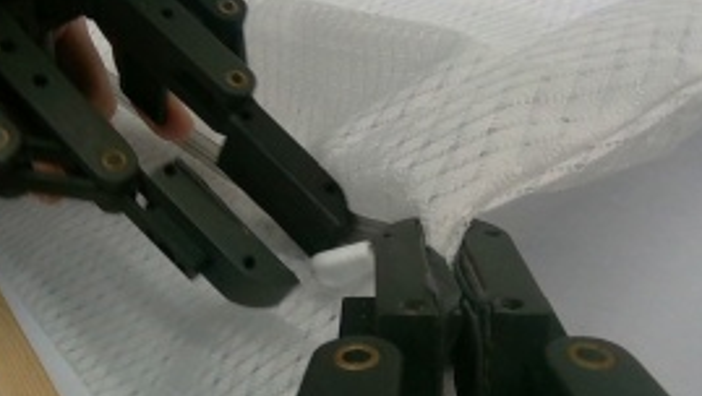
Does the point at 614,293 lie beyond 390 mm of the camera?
No

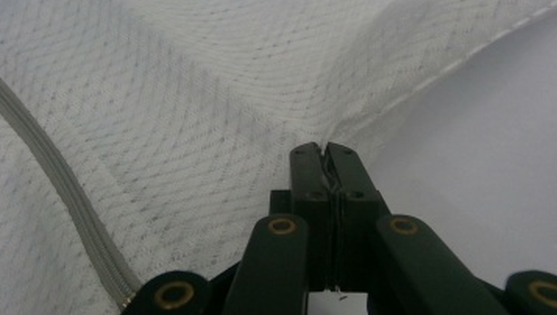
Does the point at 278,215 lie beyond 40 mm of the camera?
Yes

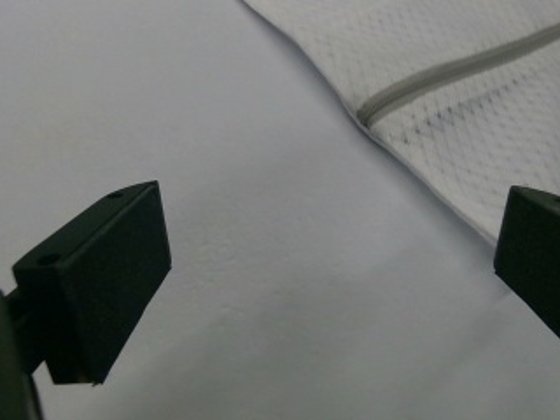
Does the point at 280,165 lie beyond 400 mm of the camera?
No

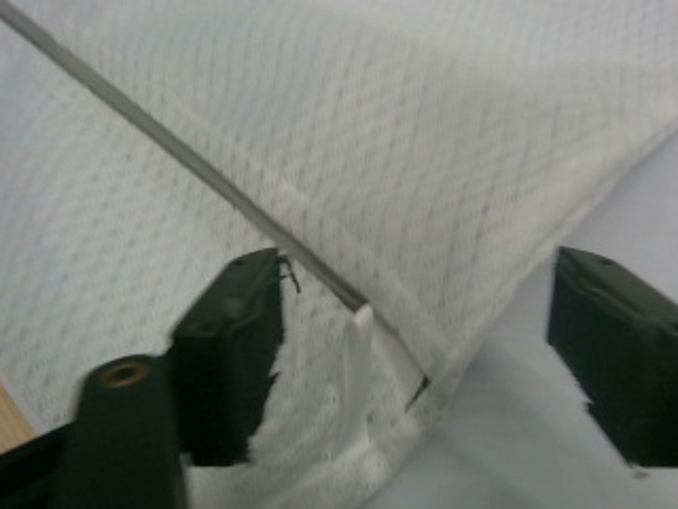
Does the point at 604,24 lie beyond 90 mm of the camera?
Yes

